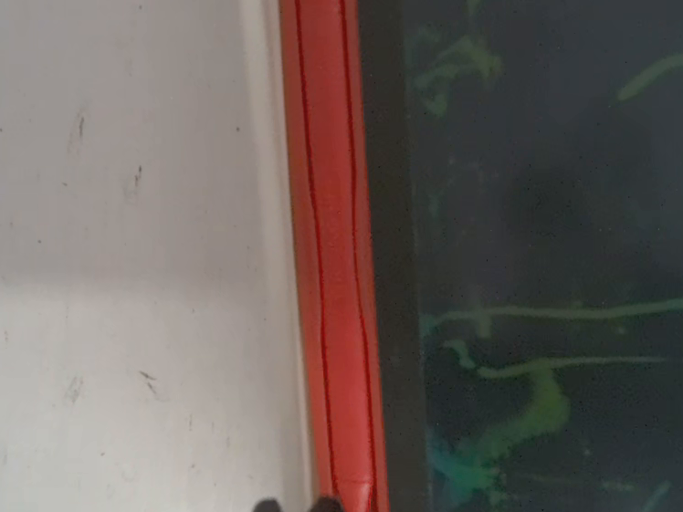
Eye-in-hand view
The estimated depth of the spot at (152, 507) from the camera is 14 centimeters.
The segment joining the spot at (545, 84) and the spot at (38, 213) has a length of 11 centimeters.
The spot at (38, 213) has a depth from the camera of 14 centimeters.
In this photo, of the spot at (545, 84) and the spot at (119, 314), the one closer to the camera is the spot at (545, 84).
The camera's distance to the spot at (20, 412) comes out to 13 centimeters.
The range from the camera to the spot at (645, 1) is 9 centimeters.
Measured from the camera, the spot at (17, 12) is 13 centimeters away.
